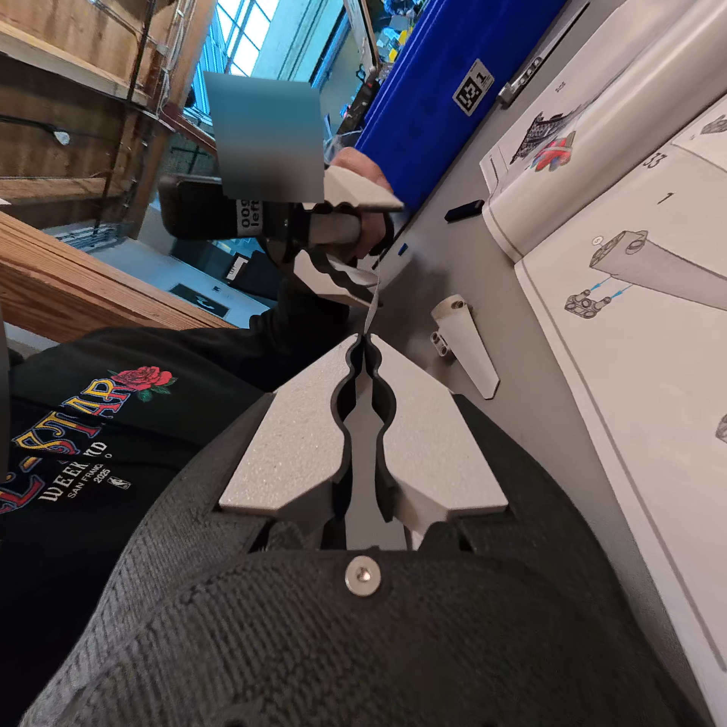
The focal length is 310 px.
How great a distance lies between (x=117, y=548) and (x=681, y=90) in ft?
1.316

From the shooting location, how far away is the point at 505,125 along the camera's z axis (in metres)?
0.300

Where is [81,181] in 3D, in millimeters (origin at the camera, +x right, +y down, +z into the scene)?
(-3599, -2324, 3888)

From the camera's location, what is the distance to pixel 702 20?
0.399 feet

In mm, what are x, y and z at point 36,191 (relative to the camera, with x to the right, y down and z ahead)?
(-3421, -1799, 3195)

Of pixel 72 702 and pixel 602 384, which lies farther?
pixel 602 384

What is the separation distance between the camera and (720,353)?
3.63 inches

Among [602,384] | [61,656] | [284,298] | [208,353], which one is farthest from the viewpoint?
[208,353]

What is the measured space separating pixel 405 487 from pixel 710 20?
212 millimetres

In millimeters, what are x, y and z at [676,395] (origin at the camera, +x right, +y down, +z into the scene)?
(99, 10, 97)

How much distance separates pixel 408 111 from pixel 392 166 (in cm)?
5.5

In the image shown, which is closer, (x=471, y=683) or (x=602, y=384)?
(x=471, y=683)

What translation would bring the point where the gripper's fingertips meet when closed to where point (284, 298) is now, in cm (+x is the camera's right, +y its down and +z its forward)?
(-10.2, -7.0, 24.3)

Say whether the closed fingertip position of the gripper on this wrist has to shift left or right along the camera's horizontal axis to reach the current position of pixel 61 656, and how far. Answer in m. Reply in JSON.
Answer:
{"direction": "left", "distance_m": 0.176}

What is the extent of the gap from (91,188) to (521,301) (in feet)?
18.337

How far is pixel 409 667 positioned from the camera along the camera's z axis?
4.1 cm

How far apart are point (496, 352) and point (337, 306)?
26.9 cm

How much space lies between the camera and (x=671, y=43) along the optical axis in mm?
129

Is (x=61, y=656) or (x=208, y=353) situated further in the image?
(x=208, y=353)

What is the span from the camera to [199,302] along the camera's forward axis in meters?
4.660

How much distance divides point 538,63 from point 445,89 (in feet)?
0.297

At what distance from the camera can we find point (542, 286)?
158 millimetres

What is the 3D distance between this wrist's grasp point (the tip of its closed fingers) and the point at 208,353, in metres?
0.351

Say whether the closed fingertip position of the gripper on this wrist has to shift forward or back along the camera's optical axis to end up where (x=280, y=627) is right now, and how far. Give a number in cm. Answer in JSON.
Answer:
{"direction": "back", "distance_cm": 10.9}

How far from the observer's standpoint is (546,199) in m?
0.167

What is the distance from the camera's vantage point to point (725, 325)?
9.4 centimetres

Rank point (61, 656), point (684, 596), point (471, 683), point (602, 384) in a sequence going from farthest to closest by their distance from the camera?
point (61, 656)
point (602, 384)
point (684, 596)
point (471, 683)
